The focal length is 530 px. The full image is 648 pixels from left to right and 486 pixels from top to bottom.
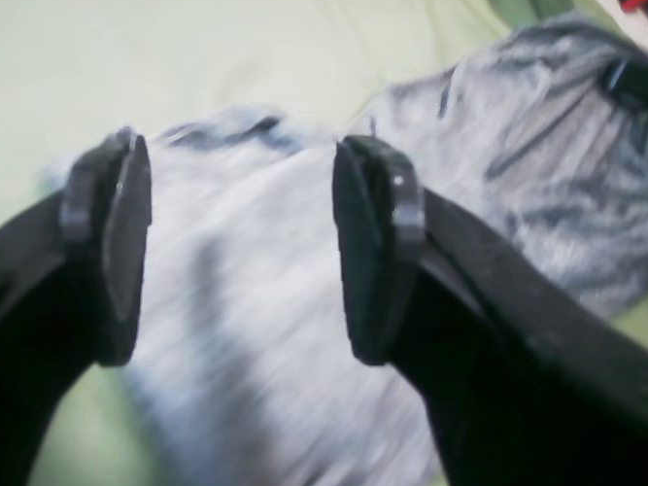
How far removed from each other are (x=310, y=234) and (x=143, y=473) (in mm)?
136

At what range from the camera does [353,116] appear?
338mm

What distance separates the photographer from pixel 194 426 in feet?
0.714

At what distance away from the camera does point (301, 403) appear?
0.793 feet

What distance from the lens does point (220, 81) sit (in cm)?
30.5

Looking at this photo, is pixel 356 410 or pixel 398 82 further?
pixel 398 82

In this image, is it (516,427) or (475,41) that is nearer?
(516,427)

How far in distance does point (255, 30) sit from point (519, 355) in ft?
1.037

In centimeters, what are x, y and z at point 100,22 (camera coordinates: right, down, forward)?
(-13.0, -12.8, 28.4)

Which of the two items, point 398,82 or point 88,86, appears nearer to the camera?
point 88,86

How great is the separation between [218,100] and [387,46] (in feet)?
0.489

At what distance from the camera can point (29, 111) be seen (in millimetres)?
243

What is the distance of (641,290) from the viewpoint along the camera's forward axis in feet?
1.325

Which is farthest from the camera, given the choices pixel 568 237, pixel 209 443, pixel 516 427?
pixel 568 237

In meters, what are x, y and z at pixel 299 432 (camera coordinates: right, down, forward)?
(-0.012, 0.082, 0.236)

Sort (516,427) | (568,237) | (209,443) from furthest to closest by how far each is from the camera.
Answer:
(568,237) → (209,443) → (516,427)

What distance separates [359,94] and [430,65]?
0.078 m

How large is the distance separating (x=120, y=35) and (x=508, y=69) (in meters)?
0.282

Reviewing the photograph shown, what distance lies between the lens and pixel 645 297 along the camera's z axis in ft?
1.352

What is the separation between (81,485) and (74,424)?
22 millimetres

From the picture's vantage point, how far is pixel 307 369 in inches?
9.81

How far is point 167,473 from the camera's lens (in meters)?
0.207

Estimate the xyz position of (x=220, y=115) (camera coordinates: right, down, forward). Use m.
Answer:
(-0.059, -0.072, 0.286)
